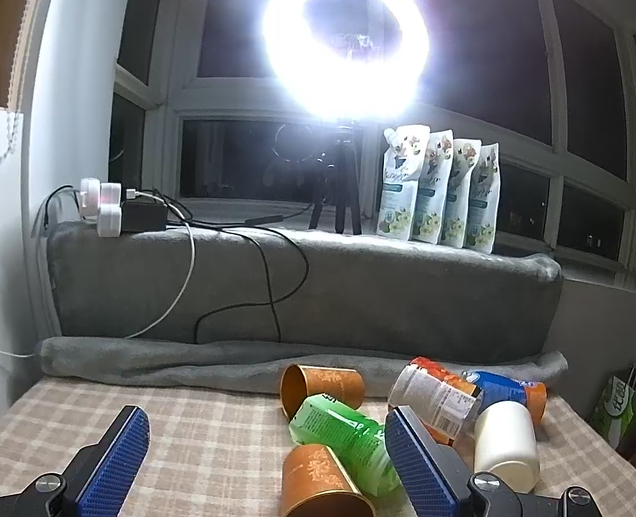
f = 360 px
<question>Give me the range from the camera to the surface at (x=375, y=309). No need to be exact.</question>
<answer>About 19 inches</answer>
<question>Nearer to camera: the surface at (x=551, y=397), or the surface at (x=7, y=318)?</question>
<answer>The surface at (x=7, y=318)</answer>
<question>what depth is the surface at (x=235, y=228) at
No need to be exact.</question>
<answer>About 19 inches</answer>
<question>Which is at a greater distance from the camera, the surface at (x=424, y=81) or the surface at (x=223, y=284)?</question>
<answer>The surface at (x=424, y=81)</answer>
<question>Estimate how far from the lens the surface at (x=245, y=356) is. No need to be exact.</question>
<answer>About 18 inches</answer>
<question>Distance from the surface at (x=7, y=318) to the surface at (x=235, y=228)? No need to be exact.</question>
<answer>About 14 inches</answer>
